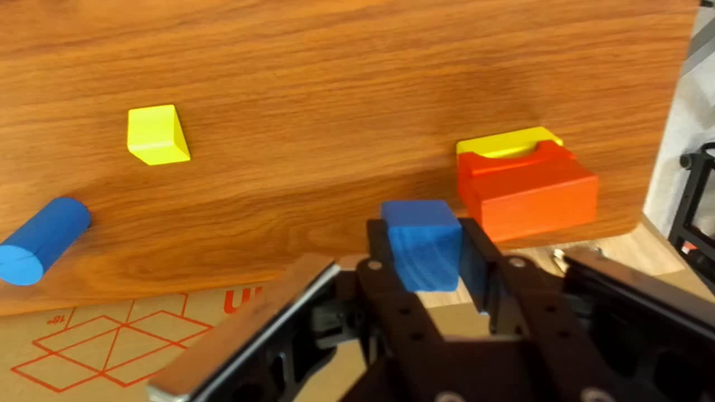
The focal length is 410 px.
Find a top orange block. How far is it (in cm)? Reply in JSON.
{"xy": [539, 204], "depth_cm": 22.1}
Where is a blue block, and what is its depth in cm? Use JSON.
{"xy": [425, 251], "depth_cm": 16.2}
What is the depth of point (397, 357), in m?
0.082
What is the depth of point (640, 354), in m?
0.111
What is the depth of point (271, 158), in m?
0.286
